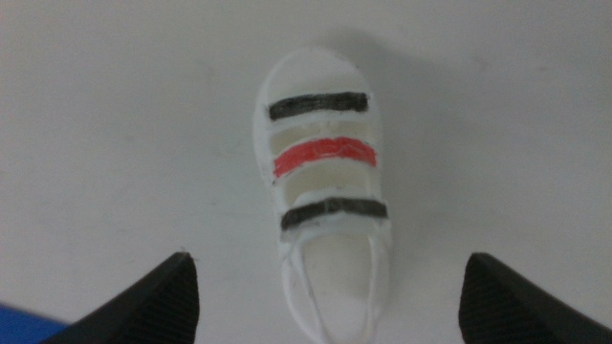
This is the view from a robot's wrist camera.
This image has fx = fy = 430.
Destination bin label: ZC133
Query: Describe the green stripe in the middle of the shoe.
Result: The middle stripe on the shoe is red, not green.
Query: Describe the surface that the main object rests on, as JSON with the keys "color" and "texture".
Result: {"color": "light grey", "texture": "smooth"}
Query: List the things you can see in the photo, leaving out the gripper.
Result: a striped shoe, a pale surface, a blue patch
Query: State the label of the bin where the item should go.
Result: ZC133
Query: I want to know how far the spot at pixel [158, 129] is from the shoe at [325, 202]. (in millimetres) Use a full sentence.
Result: The spot at pixel [158, 129] and the shoe at [325, 202] are 87 millimetres apart.
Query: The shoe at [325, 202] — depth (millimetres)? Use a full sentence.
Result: Relative to the camera, the shoe at [325, 202] sits at a depth of 174 millimetres.
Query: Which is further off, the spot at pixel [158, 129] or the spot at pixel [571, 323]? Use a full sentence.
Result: Of the spot at pixel [158, 129] and the spot at pixel [571, 323], the one farther from the camera is the spot at pixel [158, 129].
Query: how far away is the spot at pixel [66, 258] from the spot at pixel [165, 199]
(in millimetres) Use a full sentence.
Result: The segment joining the spot at pixel [165, 199] and the spot at pixel [66, 258] has a length of 53 millimetres.
